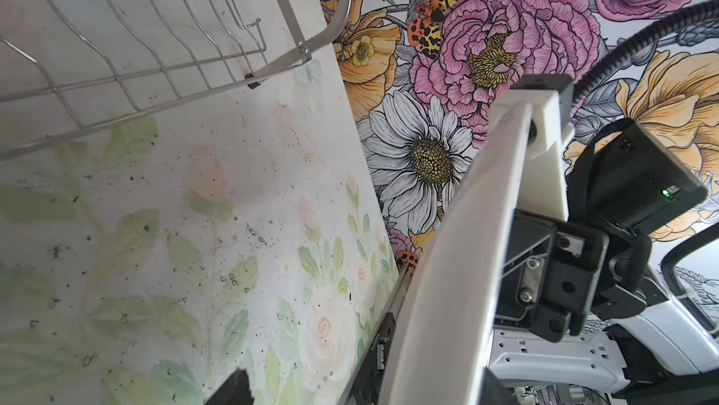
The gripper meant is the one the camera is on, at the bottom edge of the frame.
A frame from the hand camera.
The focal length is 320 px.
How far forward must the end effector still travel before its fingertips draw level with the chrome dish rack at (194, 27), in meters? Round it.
0.29 meters or so.
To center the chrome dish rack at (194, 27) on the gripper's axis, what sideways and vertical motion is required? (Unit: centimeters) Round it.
Shift 16 centimeters left and 9 centimeters up.
